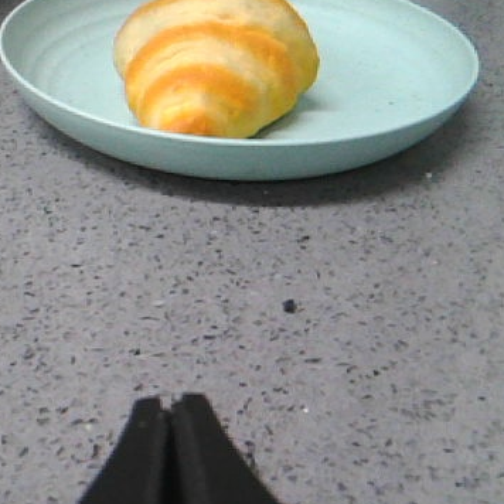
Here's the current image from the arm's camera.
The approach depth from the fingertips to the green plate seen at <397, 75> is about 24 centimetres.
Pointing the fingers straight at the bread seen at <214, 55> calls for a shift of 2 centimetres right and 5 centimetres up.
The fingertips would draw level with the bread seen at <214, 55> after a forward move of 17 centimetres.
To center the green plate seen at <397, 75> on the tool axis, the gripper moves 11 centimetres right and 4 centimetres up.
